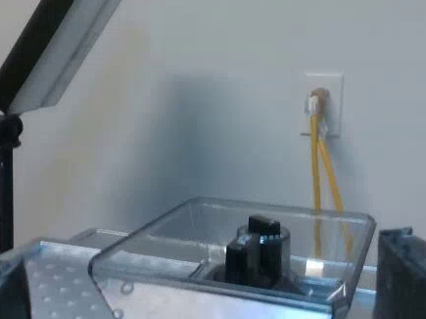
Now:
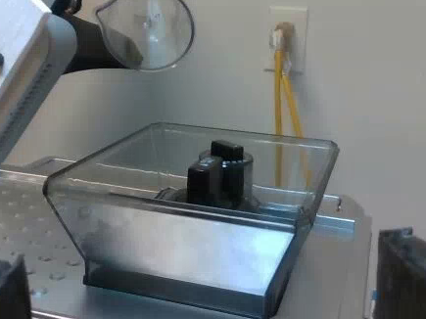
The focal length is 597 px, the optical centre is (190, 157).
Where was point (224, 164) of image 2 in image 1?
[262, 240]
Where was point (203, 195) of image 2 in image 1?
[241, 271]
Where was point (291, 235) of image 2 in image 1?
[328, 316]
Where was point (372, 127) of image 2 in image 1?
[413, 190]
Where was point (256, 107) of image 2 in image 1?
[293, 171]
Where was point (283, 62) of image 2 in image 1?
[319, 126]
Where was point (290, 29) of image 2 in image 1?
[325, 94]
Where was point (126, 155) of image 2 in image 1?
[166, 230]
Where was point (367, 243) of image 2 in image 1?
hidden
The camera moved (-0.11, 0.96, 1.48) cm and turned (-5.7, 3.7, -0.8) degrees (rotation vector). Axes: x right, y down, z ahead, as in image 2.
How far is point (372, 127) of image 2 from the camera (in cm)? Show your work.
In image 1: (413, 190)
Lens distortion: small
With the camera's turn undone = (413, 190) rotated by (5.7, -3.7, 0.8) degrees = (370, 133)
Parallax in y = 133 − 127 = 6 px, too small to triangulate
Estimated depth ≈ 113.3 cm
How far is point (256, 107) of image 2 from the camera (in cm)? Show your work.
In image 1: (293, 171)
Lens distortion: small
With the camera's turn undone = (293, 171) rotated by (5.7, -3.7, 0.8) degrees = (254, 113)
Parallax in y = 113 − 107 = 6 px, too small to triangulate
Estimated depth ≈ 119.5 cm
